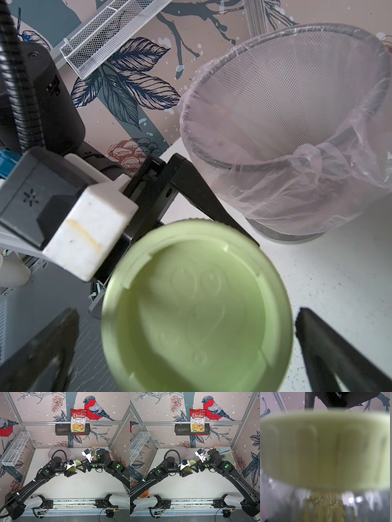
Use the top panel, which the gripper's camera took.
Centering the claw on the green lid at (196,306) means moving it 0.4 centimetres to the right and 0.2 centimetres up.
